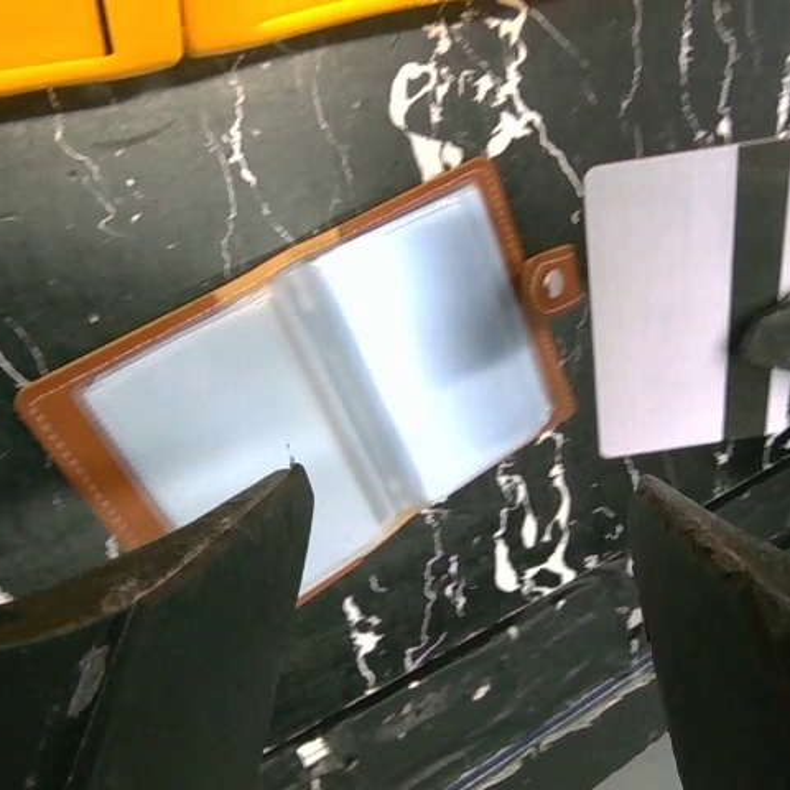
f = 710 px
<question>Would a gripper moving from the wallet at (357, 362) to the grey credit card at (698, 214) need to go rightward in the frame?</question>
<answer>yes</answer>
<question>Suppose a hand passes sideways just in front of the lens, blocking the wallet earlier than the grey credit card at (698, 214). From which side, left or right, did it enter?</question>
<answer>left</answer>
